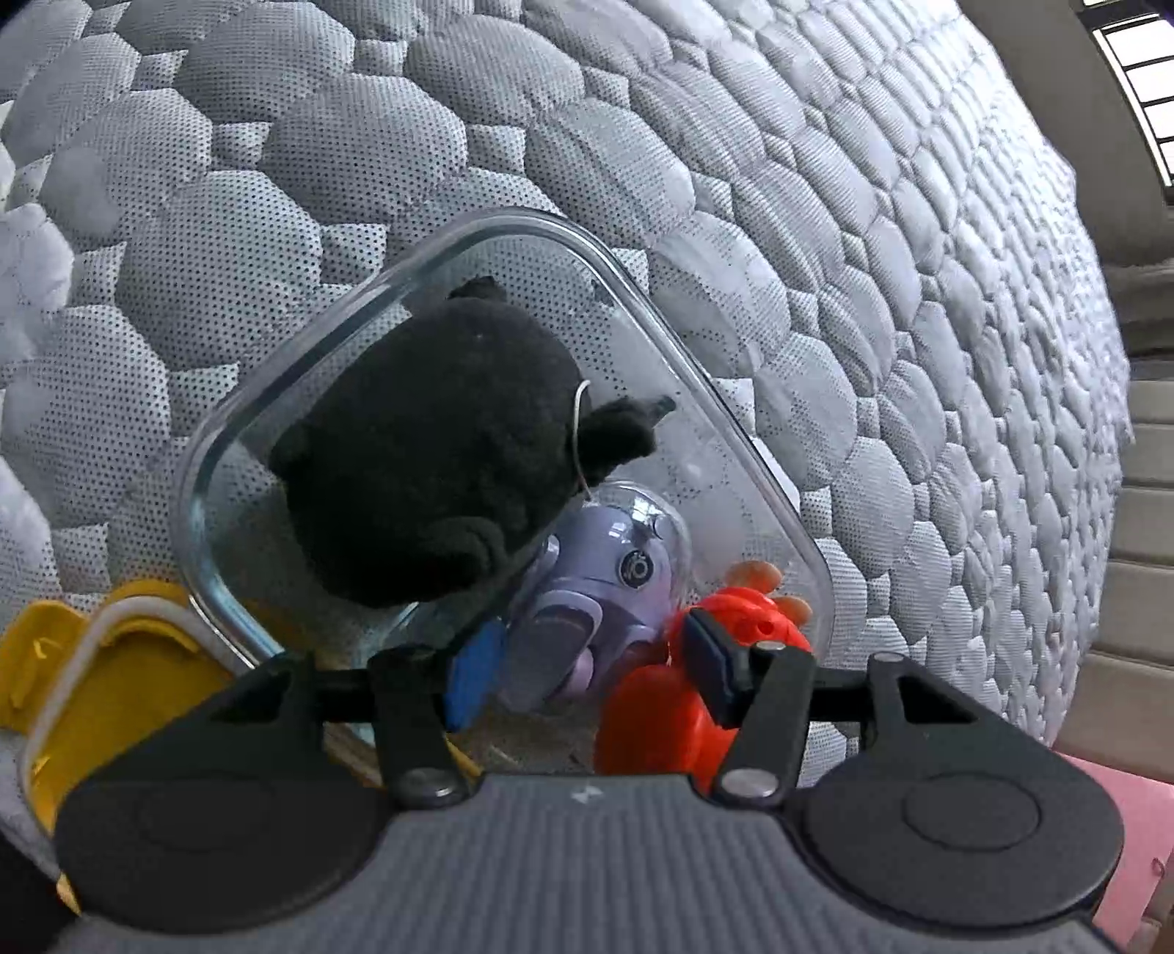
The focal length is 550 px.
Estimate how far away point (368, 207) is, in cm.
16.2
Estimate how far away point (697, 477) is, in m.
0.218
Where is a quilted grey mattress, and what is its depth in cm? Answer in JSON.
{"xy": [833, 190], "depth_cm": 26.1}
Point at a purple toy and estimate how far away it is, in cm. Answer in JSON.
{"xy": [588, 614], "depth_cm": 16.2}
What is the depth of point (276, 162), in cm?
14.7
